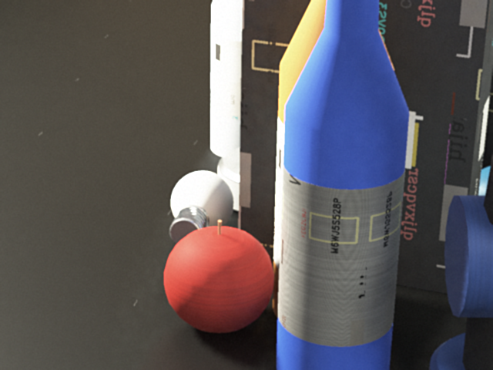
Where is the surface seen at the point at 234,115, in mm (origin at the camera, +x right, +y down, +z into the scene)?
(-11, -64, 1120)

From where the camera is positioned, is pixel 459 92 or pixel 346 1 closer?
pixel 346 1

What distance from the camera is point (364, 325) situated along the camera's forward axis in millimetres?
775

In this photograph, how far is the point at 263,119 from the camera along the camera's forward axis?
913mm

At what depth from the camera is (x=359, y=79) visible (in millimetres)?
715

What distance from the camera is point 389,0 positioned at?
843 millimetres

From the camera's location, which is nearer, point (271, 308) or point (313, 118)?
point (313, 118)

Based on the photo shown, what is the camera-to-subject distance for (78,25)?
149.8 centimetres

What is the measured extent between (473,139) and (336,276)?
0.173m

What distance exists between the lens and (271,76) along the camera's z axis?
0.896 metres

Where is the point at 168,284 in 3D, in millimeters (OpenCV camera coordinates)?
(-54, 69, 847)

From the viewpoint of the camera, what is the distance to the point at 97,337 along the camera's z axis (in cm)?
85.7

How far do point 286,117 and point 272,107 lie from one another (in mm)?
163

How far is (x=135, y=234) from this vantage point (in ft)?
3.276

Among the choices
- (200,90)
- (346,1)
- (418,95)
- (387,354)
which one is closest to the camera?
(346,1)

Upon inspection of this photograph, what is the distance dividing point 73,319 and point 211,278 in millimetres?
118
